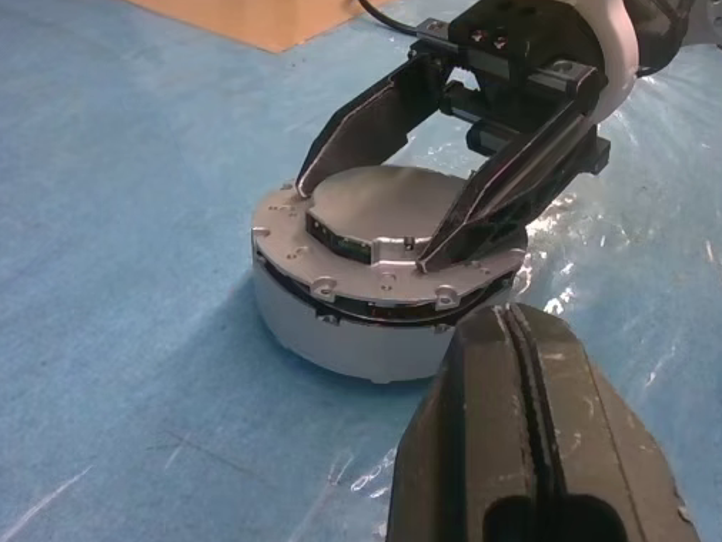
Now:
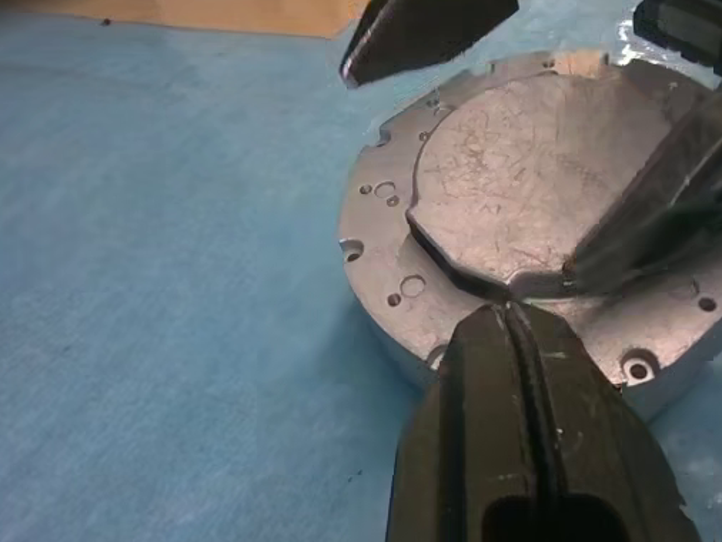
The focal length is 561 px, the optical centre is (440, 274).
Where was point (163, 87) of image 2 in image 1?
[130, 58]
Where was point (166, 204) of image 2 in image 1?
[120, 148]
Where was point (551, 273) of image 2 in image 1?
[363, 233]
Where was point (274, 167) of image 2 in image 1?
[209, 141]
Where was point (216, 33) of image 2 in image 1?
[182, 24]
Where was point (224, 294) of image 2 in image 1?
[155, 217]
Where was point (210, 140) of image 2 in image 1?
[162, 109]
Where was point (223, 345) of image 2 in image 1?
[148, 248]
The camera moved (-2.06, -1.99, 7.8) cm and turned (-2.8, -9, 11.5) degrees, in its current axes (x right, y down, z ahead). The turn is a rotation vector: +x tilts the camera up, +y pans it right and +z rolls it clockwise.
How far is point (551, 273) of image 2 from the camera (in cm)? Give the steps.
Same point in image 1: (363, 233)
Lens distortion: small
Corrected for the turn = (363, 233) rotated by (2.8, 9, -11.5) degrees = (442, 213)
Disparity in x = 442 - 551 = -109 px
Pixels from centre = 442 - 440 = 2 px
Depth = (focal length * move right - pixels from centre * move ahead) / disparity = (561 * (-2.06) - 2 * 7.8) / (-109) = (-1155.66 - 15.6) / (-109) = -1171.26 / (-109) = 10.7 cm
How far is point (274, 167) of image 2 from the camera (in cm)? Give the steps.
Same point in image 1: (209, 141)
Lens distortion: small
Corrected for the turn = (209, 141) rotated by (2.8, 9, -11.5) degrees = (281, 158)
Disparity in y = 158 - 167 = -9 px, too small to triangulate
Estimated depth: about 20.1 cm
